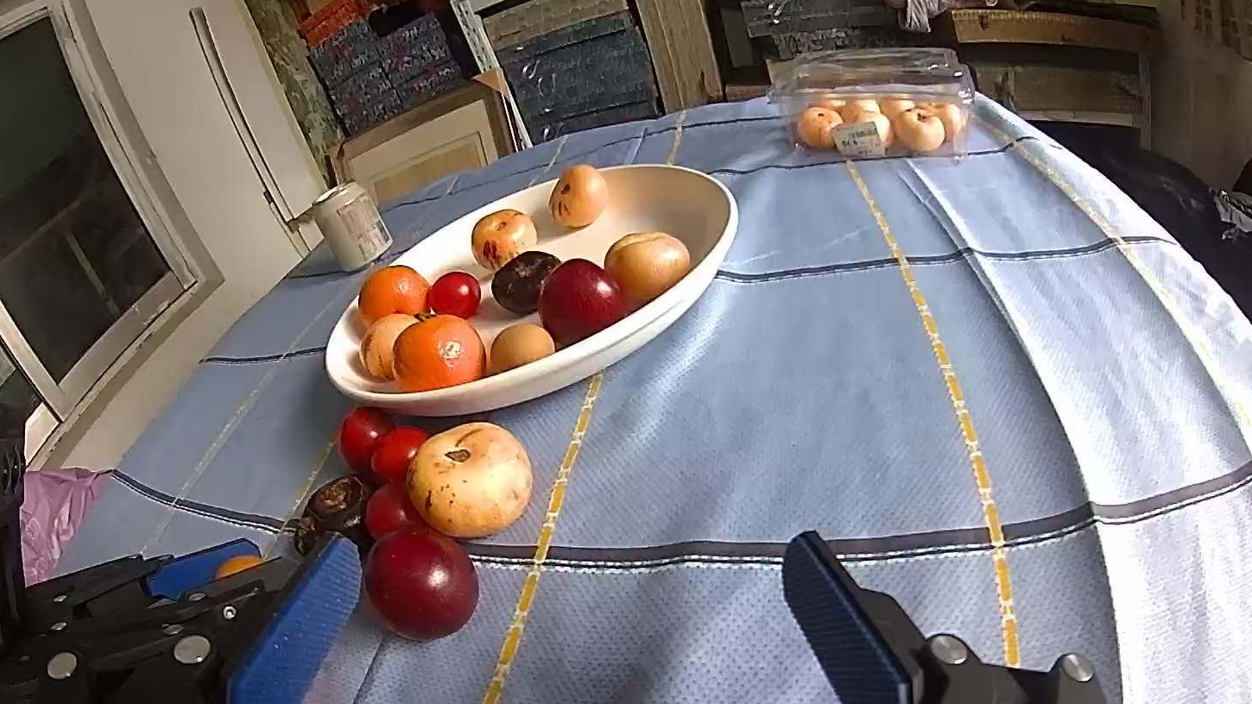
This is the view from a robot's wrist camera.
When you look at this picture and think about how far things are from the camera, which would you say is nearer, the white oval dish or the small orange fruit at (x=440, y=351)?
Answer:
The nearer one is the small orange fruit.
Does the pale yellow-brown fruit at (x=470, y=480) fit in 20mm of space side to side? Write 1 for yes and 0 for no.
Answer:
0
How far away from the viewer does the pale yellow-brown fruit at (x=470, y=480) sit?
Answer:
The pale yellow-brown fruit at (x=470, y=480) sits about 181mm away.
